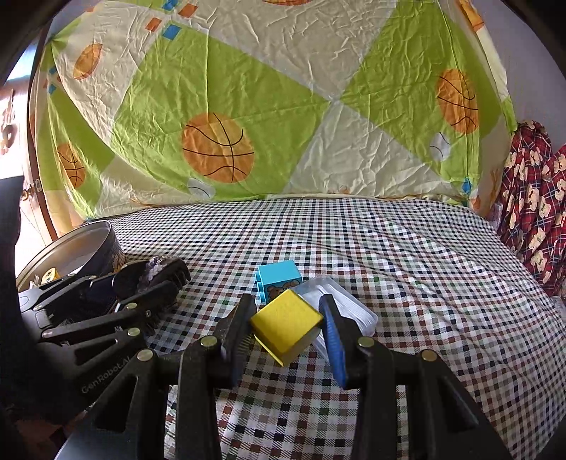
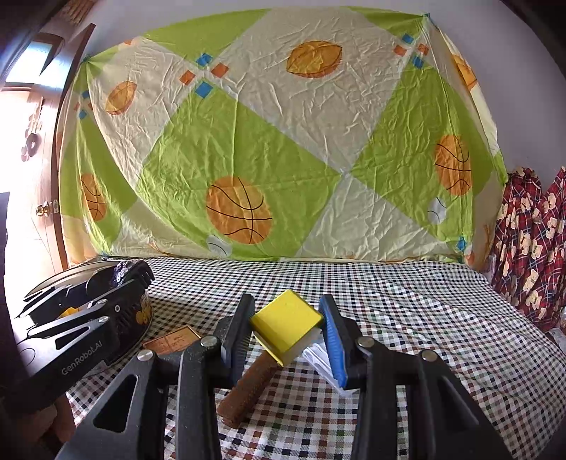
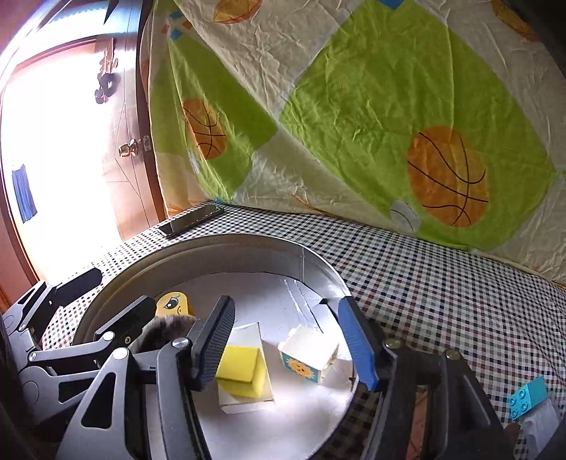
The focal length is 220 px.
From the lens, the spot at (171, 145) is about 523 millimeters away.
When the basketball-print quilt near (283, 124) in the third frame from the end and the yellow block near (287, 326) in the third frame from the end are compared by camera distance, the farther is the basketball-print quilt.
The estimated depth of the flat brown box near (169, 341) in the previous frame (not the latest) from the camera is 215 millimeters.
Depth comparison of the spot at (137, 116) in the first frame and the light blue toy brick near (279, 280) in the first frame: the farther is the spot at (137, 116) in the first frame.
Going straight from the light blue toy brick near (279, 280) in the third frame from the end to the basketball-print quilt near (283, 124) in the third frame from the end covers 309 millimeters.
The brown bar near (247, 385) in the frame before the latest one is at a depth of 161 millimeters.
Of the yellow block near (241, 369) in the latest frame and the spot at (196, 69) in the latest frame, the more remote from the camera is the spot at (196, 69) in the latest frame.
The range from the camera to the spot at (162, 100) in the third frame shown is 441 millimeters.
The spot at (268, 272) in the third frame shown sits 278 millimeters from the camera.
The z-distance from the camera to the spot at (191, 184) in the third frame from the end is 455 millimeters.
